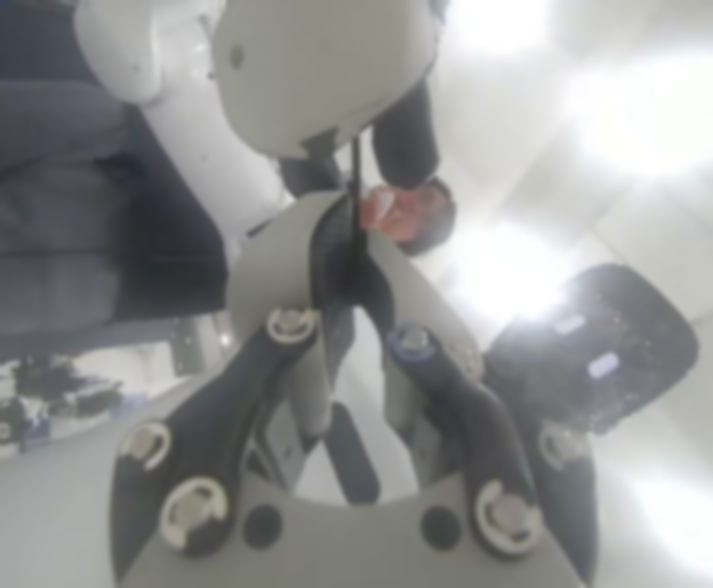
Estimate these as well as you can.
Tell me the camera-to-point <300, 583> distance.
Close to 5.9 cm.

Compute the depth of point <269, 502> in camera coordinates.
Around 6.7 cm.

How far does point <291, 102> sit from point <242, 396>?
Roughly 7.8 cm in a straight line.

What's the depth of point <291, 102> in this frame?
Its depth is about 11.2 cm.

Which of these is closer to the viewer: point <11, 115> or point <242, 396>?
Point <242, 396>, I think.

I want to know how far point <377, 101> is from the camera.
10.0 cm, roughly.

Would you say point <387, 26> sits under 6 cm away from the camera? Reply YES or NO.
NO

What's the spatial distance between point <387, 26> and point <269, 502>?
It comes to 10.0 cm.

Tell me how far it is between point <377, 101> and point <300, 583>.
That's roughly 9.5 cm.

